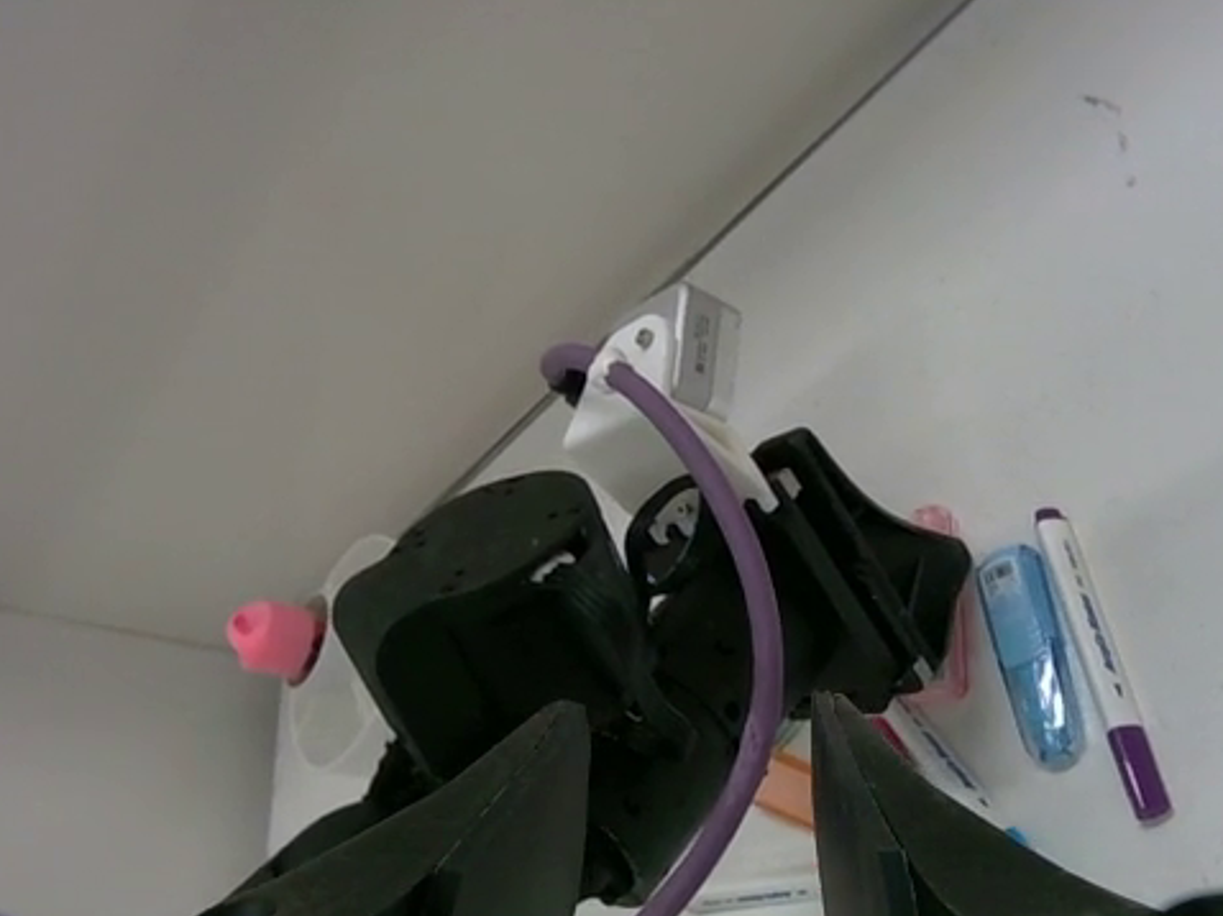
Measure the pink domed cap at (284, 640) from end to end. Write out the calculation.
Actual span ≈ 5.2 cm
Edge pixels: (229, 626), (316, 649)
Span in the image = sqrt((316 - 229)^2 + (649 - 626)^2) = 90 px
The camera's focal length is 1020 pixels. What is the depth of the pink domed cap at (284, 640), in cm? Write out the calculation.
Depth = focal length * actual span / span in the image = 1020 * 5.2 / 90 = 58.9 cm
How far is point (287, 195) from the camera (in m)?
0.583
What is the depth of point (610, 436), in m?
0.282
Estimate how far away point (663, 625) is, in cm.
27.6
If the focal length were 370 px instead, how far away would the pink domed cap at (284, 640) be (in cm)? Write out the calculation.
Depth = focal length * actual span / span in the image = 370 * 5.2 / 90 = 21.4 cm
